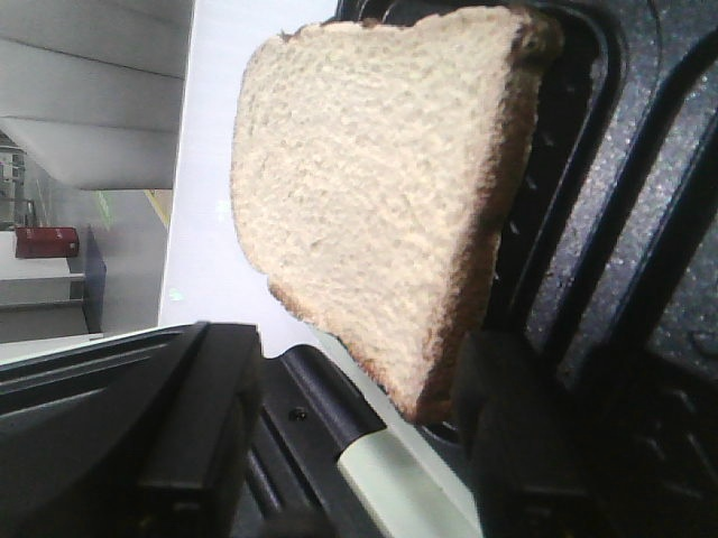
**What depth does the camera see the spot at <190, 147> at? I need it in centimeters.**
Around 51.2 cm.

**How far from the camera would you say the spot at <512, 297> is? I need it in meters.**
Around 0.141 m.

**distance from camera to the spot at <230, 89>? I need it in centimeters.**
Around 43.3 cm.

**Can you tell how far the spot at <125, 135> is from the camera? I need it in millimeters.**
Around 1156 mm.

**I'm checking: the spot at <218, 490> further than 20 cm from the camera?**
No.

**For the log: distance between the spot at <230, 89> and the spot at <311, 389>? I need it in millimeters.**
Around 306 mm.

